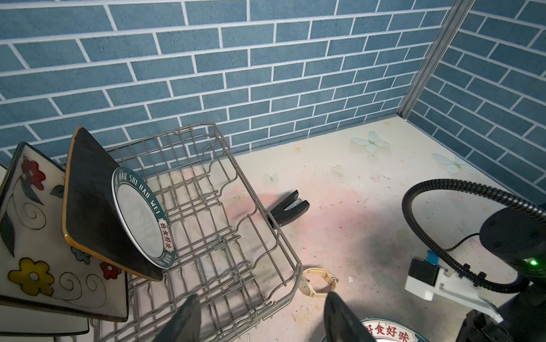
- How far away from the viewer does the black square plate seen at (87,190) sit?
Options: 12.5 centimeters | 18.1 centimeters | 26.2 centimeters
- 26.2 centimeters
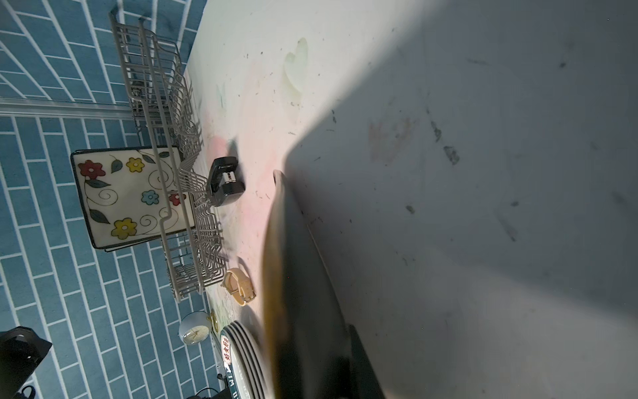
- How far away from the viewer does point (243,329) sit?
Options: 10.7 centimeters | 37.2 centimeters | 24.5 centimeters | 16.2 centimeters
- 37.2 centimeters
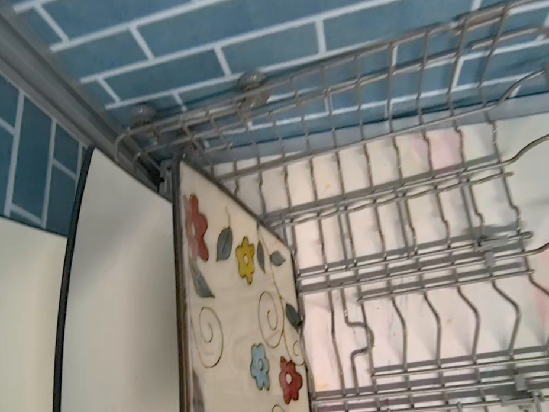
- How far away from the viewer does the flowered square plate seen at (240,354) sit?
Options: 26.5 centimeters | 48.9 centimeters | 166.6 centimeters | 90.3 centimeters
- 26.5 centimeters
